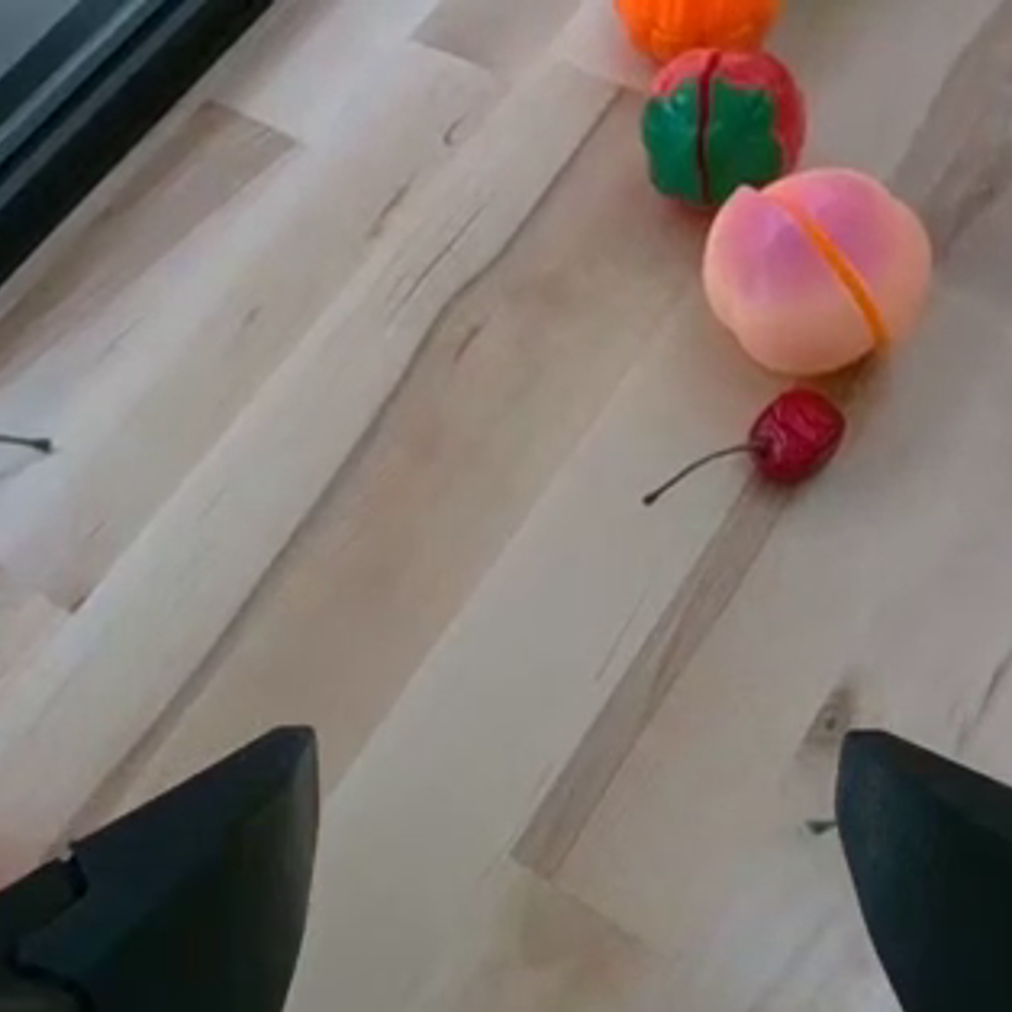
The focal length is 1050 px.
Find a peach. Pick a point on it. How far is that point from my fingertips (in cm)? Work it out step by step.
Where the fingertips would meet: at (582, 774), depth ≈ 11.0 cm
Peach: at (817, 262), depth ≈ 24.9 cm
Ahead = object depth − fingertip depth = 24.9 − 11.0 = 13.9 cm
Right of the fingertips ≈ 6.9 cm
Down from the fingertips ≈ -9.8 cm
Straight-line distance = √(ahead² + right² + down²) = √(13.9² + 6.9² + (-9.8)²) = 18.4 cm
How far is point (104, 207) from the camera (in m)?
0.333
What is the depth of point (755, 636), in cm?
25.8
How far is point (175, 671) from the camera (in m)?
0.270
